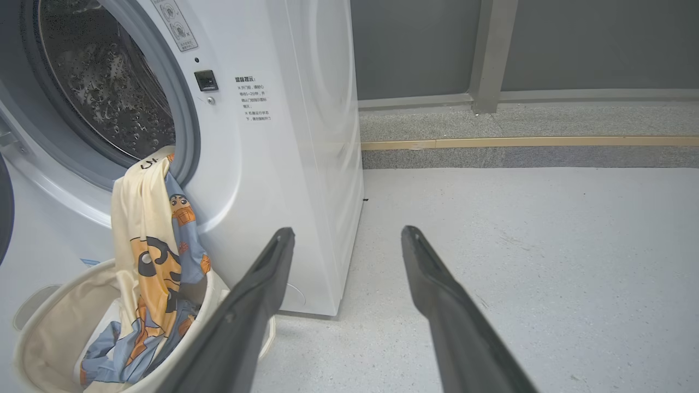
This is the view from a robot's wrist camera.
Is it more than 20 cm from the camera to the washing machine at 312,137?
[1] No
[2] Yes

[2]

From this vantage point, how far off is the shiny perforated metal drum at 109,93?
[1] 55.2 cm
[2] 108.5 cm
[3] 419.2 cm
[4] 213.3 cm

[1]

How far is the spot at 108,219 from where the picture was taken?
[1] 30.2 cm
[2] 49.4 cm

[2]

